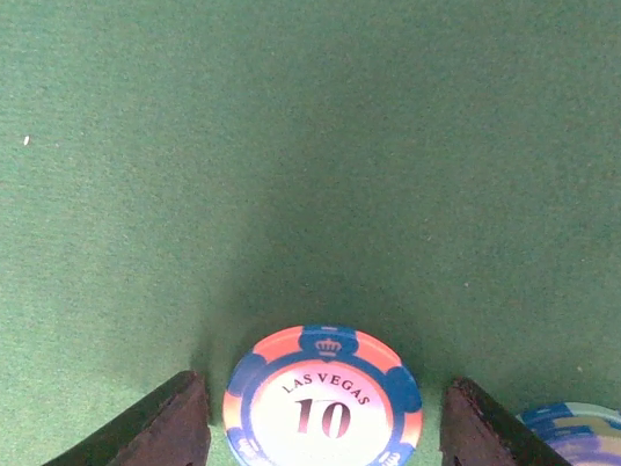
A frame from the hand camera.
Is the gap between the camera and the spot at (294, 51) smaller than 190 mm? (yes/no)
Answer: yes
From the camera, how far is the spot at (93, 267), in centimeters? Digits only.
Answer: 9.1
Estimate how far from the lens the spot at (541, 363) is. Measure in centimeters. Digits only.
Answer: 8.9
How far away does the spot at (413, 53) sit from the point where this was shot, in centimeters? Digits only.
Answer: 7.4
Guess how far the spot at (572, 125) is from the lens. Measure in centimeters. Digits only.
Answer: 7.5
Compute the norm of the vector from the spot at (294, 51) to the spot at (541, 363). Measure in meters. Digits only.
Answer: 0.076
